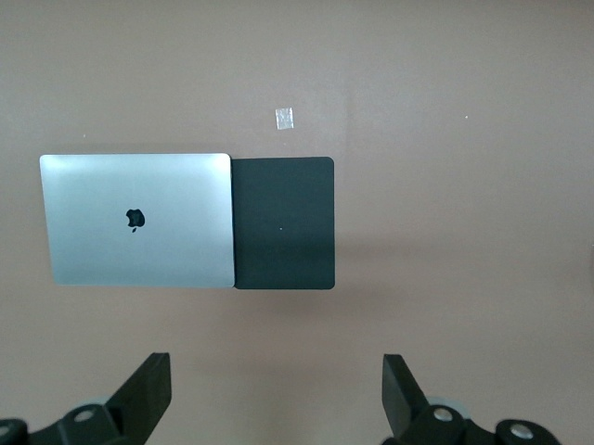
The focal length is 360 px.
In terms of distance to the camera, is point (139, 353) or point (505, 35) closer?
point (505, 35)

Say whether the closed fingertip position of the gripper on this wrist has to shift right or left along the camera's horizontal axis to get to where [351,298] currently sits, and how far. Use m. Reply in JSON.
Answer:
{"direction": "right", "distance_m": 0.092}

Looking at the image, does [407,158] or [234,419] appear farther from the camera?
[234,419]

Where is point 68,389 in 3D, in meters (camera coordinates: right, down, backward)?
(-0.412, 0.291, -0.634)

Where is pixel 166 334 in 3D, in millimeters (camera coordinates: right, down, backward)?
(-224, 182, -603)

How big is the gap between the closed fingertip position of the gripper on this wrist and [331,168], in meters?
0.404

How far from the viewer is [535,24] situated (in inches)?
19.13

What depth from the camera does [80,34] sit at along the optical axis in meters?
0.523

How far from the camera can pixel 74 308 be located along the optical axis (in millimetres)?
605

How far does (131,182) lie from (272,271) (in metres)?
0.254

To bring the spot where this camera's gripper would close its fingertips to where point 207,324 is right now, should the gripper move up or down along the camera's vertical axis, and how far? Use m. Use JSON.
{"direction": "down", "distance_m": 0.101}

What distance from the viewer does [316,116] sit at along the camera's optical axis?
0.524 m

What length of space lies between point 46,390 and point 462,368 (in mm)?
723

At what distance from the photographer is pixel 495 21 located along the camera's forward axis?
488 millimetres

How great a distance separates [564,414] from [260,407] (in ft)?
1.654

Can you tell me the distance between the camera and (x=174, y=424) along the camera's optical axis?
24.96 inches

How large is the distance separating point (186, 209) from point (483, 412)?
586 mm

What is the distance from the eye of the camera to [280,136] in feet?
1.748

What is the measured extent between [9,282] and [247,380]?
1.426 feet

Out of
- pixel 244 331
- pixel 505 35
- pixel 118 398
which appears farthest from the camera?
pixel 244 331

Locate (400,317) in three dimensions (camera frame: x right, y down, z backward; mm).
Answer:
(161, 146, -574)

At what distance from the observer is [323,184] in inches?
21.27

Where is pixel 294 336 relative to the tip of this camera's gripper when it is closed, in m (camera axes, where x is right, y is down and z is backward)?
(0.002, 0.118, -0.426)

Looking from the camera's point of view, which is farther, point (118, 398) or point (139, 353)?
point (139, 353)

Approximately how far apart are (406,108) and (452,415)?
1.586 feet

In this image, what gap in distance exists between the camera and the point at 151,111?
0.537m

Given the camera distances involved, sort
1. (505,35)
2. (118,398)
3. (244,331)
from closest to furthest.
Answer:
1. (118,398)
2. (505,35)
3. (244,331)
